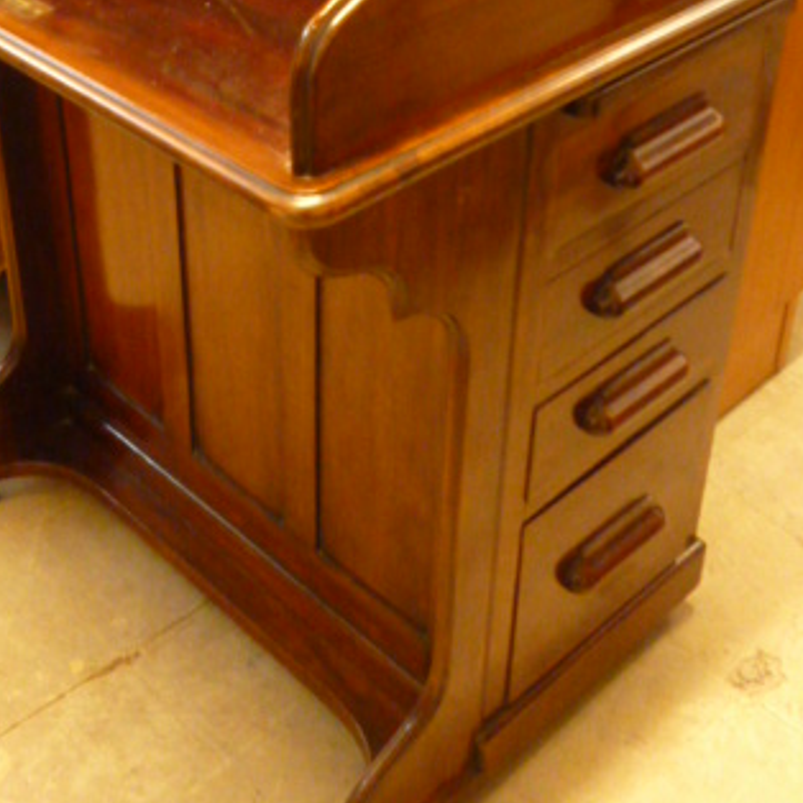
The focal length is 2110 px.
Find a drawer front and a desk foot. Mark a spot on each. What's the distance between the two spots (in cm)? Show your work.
Drawer front: pixel (609, 538), depth ≈ 168.9 cm
Desk foot: pixel (489, 745), depth ≈ 166.6 cm
Offset across the image ≈ 18.7 cm
Depth offset = 168.9 − 166.6 = 2.3 cm
Total distance = √(offset across the image² + depth offset²) = √(18.7² + 2.3²) = 18.8 cm
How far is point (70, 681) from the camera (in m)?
1.815
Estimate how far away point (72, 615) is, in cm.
188.3
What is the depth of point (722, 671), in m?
1.811
